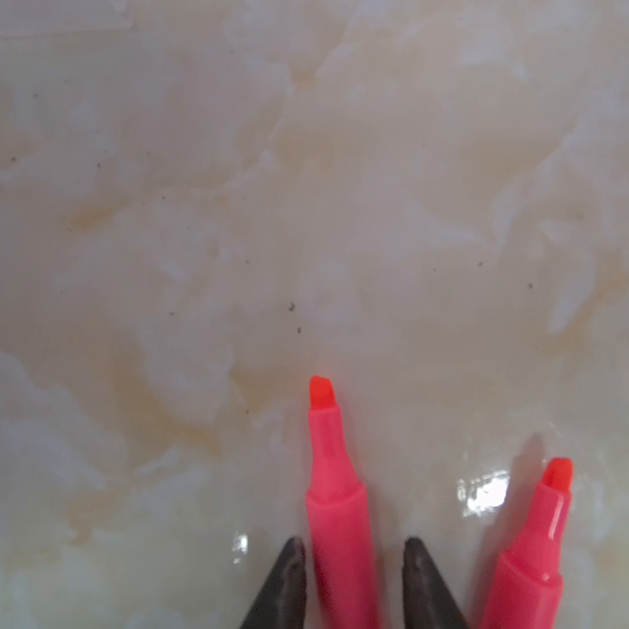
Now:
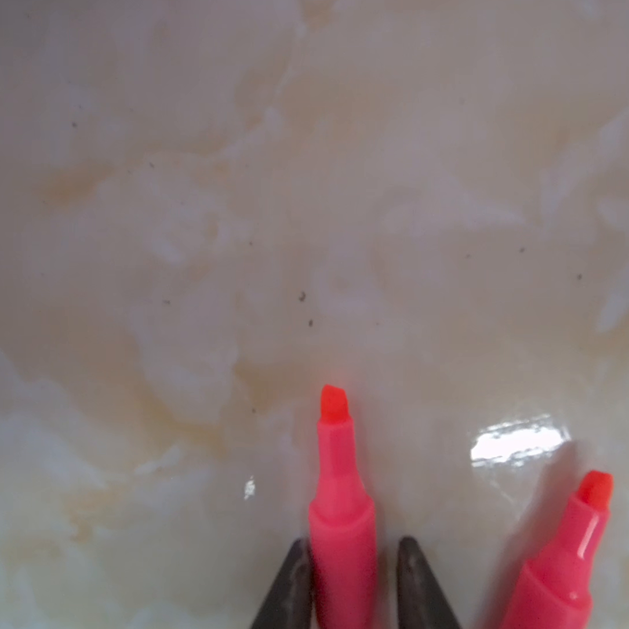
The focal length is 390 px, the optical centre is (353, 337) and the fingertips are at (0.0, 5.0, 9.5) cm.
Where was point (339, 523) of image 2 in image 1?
[332, 500]
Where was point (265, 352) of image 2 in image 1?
[258, 357]
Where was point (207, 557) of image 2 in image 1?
[200, 558]
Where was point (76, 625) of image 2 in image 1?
out of view
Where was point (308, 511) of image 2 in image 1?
[301, 501]
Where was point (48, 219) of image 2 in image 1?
[71, 243]
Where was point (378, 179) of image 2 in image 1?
[356, 207]
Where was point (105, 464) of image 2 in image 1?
[106, 467]
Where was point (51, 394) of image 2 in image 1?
[61, 400]
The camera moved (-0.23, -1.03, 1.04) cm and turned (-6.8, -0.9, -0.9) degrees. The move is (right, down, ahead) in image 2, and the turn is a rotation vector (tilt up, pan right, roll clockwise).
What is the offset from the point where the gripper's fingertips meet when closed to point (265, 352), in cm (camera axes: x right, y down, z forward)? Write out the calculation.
In image 1: (258, 357)
Lens distortion: small
With the camera's turn undone = (258, 357) rotated by (6.8, 0.9, 0.9) degrees = (264, 309)
Disparity in y = 309 - 352 = -43 px
Pixels from centre = 309 - 337 = -28 px
Depth = (focal length · move down - pixels from centre · move ahead) / disparity = (390 · (-1.03) - (-28) · 1.04) / (-43) = (-401.7 - (-29.12)) / (-43) = -372.58 / (-43) = 8.7 cm
Right of the camera = (x - centre x) · depth / focal length = (265 - 353) · 8.7 / 390 = -2.0 cm
Down from the camera = (y - centre y) · depth / focal length = (352 - 337) · 8.7 / 390 = 0.3 cm
Offset = (right, down, depth) - fingertips = (-2.0, 0.3, 8.7) - (0.0, 5.0, 9.5) = (-2.0, -4.7, -0.8) cm
Is that point where the fingertips would close? no
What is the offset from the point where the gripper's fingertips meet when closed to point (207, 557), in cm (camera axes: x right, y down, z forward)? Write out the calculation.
In image 1: (200, 558)
Lens distortion: small
With the camera's turn undone = (200, 558) rotated by (6.8, 0.9, 0.9) degrees = (212, 497)
Disparity in y = 497 - 557 = -60 px
Pixels from centre = 497 - 337 = 160 px
Depth = (focal length · move down - pixels from centre · move ahead) / disparity = (390 · (-1.03) - 160 · 1.04) / (-60) = (-401.7 - 166.4) / (-60) = -568.1 / (-60) = 9.5 cm
Right of the camera ≈ -3.5 cm
Down from the camera ≈ 5.0 cm
Offset = (right, down, depth) - fingertips = (-3.5, 5.0, 9.5) - (0.0, 5.0, 9.5) = (-3.5, 0.0, 0.0) cm
Is that point where the fingertips would close? maybe
